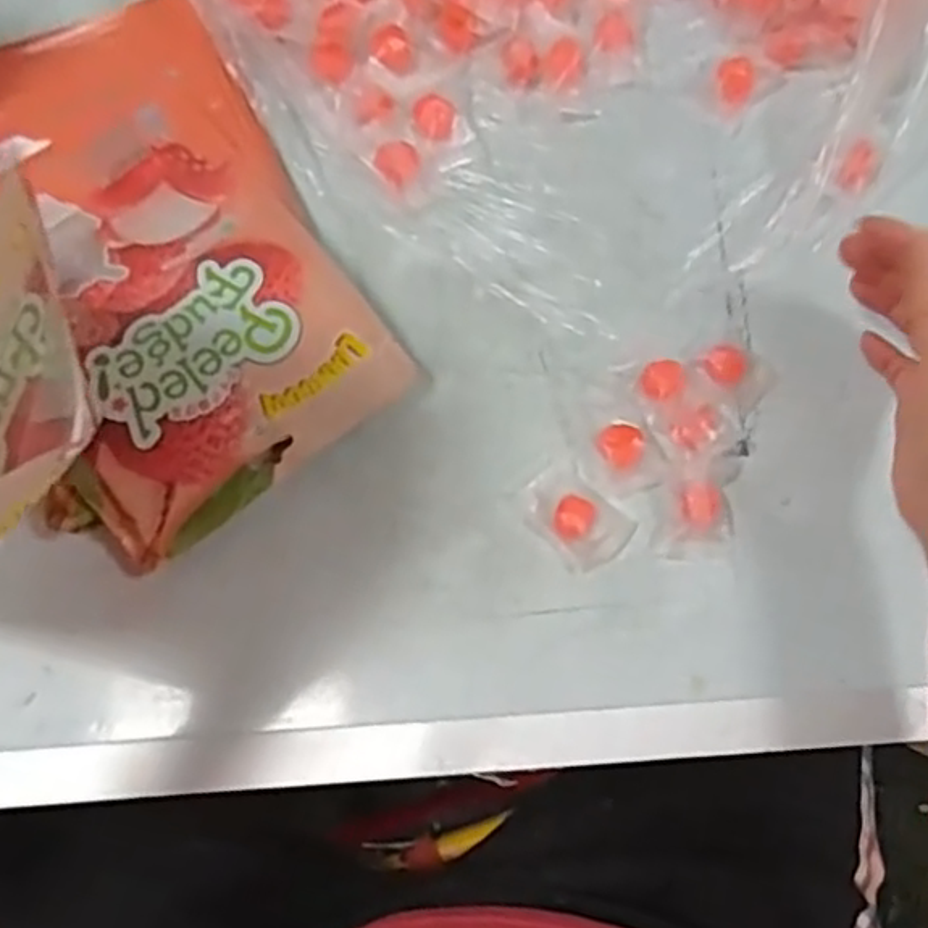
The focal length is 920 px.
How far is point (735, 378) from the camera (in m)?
0.453
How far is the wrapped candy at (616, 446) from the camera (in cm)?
44.9
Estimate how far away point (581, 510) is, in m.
0.432
